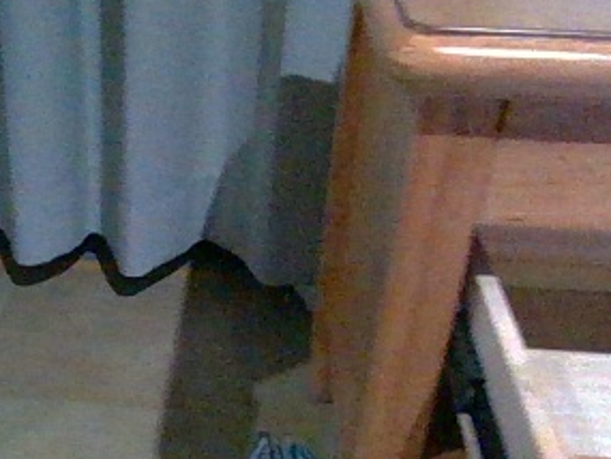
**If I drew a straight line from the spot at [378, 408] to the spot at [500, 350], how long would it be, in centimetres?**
around 11.9 cm

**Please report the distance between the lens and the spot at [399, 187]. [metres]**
around 0.425 m

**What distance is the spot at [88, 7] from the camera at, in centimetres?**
around 95.2 cm

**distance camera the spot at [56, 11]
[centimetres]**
around 91.8 cm

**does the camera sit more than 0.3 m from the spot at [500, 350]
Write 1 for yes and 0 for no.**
1

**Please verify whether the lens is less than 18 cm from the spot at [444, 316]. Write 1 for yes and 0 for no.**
0

